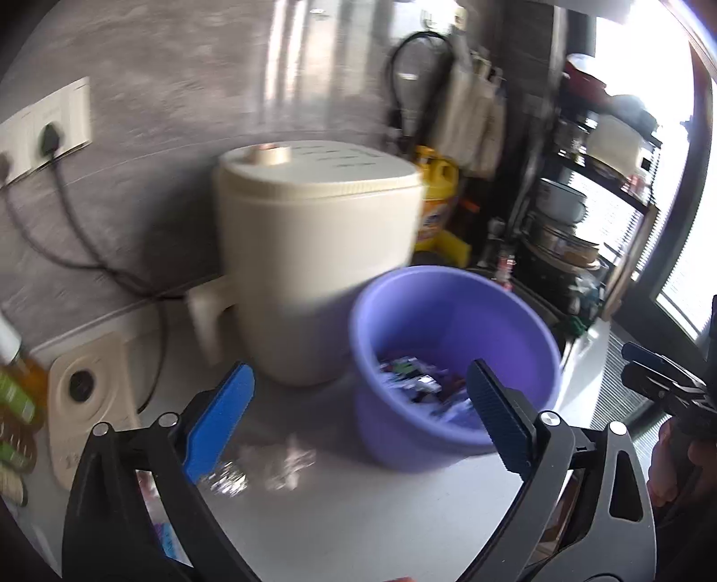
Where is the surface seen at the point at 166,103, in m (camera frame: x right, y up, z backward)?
(-0.230, 0.221, -0.214)

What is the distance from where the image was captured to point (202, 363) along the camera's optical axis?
330 mm

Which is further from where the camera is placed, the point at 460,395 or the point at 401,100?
the point at 401,100

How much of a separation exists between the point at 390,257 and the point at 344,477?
0.239 metres

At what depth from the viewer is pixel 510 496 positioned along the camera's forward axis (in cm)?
22.4

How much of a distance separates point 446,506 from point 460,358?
18.6 cm

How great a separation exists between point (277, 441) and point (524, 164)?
764 mm

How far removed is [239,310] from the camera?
0.938ft

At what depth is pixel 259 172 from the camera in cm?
19.3

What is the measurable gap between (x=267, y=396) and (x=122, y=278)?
271mm

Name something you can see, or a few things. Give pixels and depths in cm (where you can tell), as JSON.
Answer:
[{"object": "purple bucket", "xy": [452, 358], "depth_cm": 32.8}, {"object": "crumpled clear wrapper", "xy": [269, 470]}, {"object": "worktop", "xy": [358, 515], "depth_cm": 21.2}, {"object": "cream appliance", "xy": [313, 268], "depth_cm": 21.8}]

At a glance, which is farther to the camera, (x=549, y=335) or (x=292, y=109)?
(x=292, y=109)

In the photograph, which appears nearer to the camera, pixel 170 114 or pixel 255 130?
pixel 170 114

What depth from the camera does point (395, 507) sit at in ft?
0.728

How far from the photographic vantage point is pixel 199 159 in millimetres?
289

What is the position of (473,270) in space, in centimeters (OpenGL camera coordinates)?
(27.6, 4.0, -61.4)

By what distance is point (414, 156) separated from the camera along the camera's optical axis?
0.494 m

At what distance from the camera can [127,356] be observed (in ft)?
0.994
